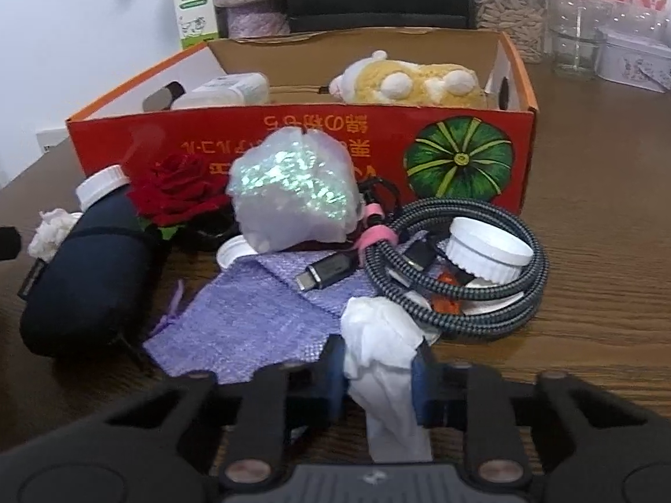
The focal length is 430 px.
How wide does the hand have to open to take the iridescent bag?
I'd estimate 5.7 cm.
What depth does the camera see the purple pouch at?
I'd estimate 19.0 cm.
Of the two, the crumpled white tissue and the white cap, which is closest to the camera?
Pretty sure it's the crumpled white tissue.
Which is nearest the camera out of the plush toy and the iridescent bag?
The iridescent bag is the nearer one.
